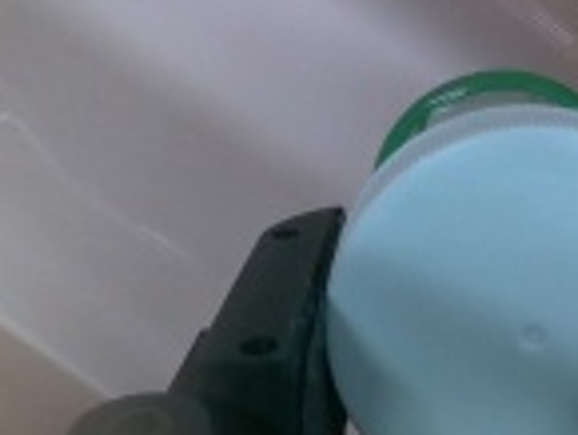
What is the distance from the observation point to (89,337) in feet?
0.786

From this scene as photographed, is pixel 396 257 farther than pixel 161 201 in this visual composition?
No

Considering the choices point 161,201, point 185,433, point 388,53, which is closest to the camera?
point 185,433

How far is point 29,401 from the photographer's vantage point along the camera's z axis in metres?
0.233

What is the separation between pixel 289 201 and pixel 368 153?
2.4 cm

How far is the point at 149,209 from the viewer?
0.749 ft

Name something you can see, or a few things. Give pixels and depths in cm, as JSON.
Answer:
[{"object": "white-capped bottle", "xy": [532, 337], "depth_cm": 8.1}]

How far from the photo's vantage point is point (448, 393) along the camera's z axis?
0.084m

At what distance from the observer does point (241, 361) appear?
7.5cm

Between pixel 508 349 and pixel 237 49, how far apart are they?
0.146 m

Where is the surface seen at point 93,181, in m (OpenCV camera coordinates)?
(-0.048, -0.009, 0.230)

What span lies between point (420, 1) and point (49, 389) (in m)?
0.137

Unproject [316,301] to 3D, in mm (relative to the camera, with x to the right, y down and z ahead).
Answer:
(3, 9, 89)

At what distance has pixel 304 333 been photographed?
0.081 metres

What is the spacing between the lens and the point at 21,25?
22.4cm

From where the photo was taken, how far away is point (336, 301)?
0.279ft

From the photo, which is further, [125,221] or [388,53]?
[125,221]

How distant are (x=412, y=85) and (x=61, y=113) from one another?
0.287ft
